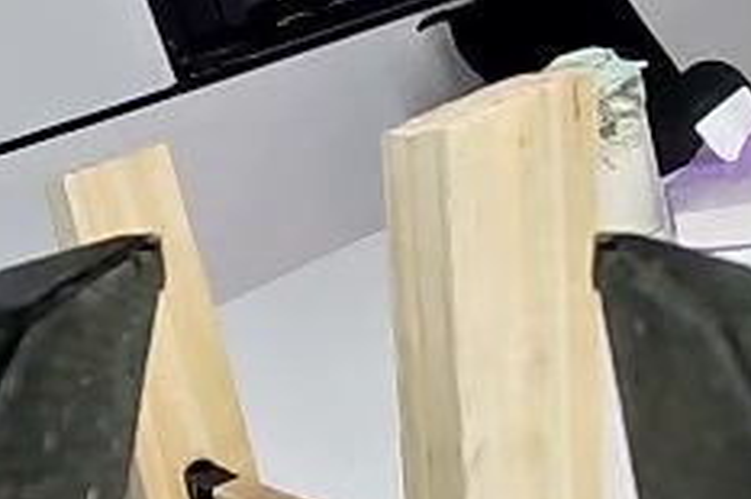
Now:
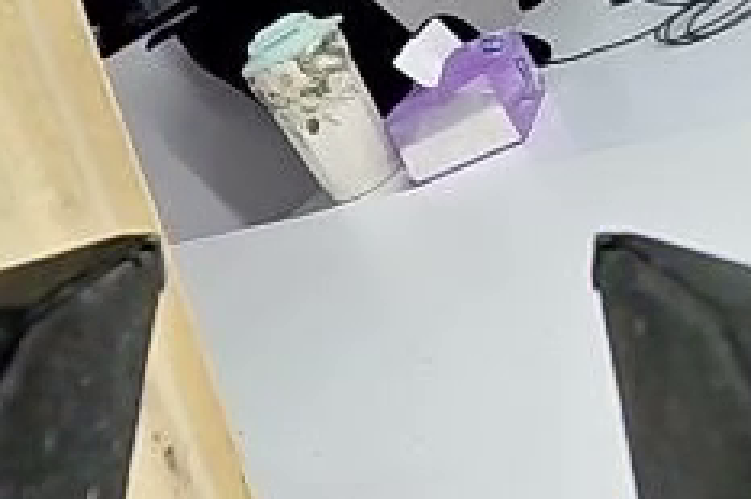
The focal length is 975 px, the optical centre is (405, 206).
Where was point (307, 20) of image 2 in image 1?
[612, 60]
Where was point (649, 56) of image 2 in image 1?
out of view
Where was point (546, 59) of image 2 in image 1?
out of view
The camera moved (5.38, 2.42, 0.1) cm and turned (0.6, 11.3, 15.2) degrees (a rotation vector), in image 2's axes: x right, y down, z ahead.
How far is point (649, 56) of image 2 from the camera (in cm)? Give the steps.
Match in image 1: out of view, so can't triangulate
Depth: about 73.5 cm
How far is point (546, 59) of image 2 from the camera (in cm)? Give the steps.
Match in image 1: out of view, so can't triangulate
Depth: about 87.4 cm
